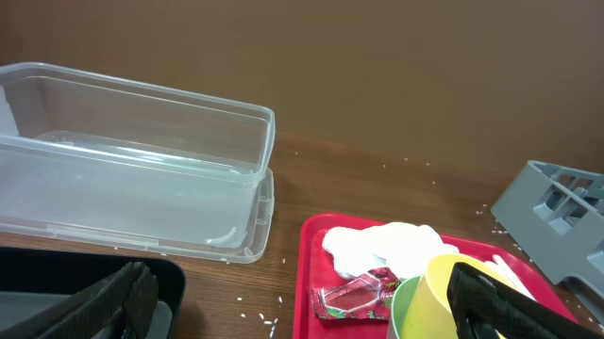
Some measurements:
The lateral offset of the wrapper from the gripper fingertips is 5.0 cm right.
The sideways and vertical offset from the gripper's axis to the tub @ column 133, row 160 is 13.6 cm left and 2.9 cm down.
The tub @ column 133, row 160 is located 20.7 cm from the end effector's fingertips.
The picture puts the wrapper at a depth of 29.0 cm.
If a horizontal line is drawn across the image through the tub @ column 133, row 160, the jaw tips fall below it.
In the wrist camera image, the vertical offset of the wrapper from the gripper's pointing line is 16.1 cm down.
